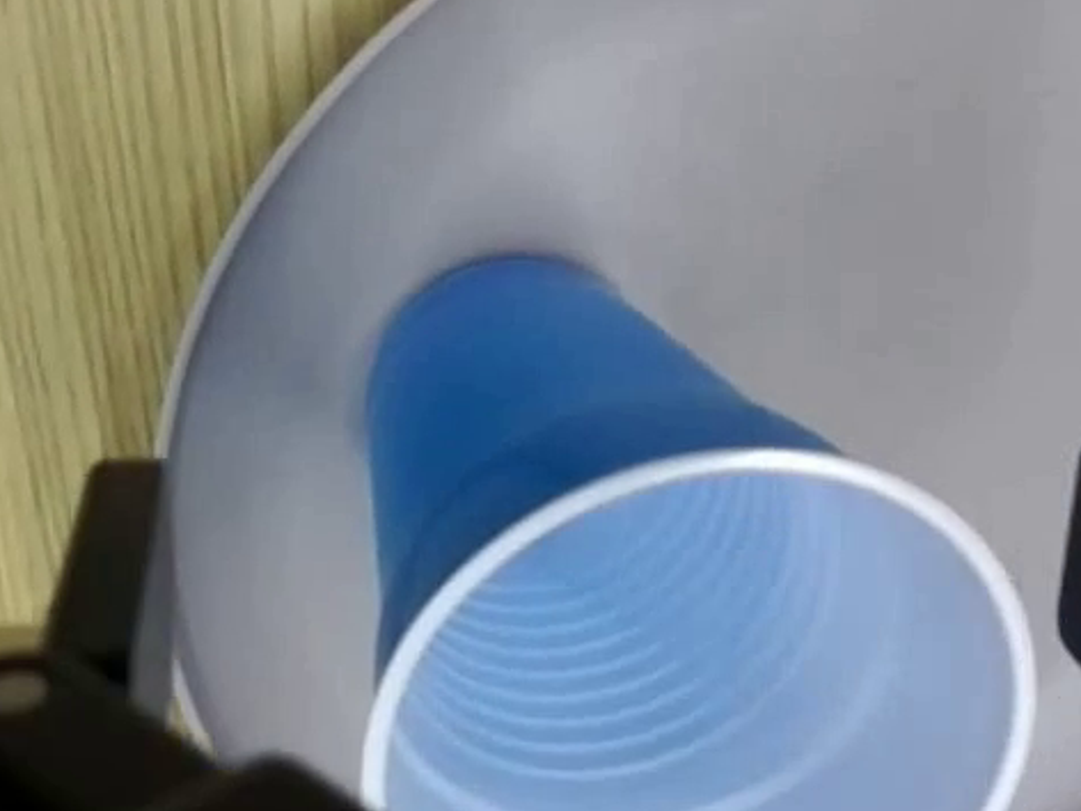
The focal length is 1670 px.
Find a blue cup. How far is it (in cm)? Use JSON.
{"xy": [704, 649], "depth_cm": 27.3}
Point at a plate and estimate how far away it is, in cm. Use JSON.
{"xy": [887, 76], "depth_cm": 32.0}
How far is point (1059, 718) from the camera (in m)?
0.396
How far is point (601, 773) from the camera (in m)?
0.272
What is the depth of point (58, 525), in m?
0.332
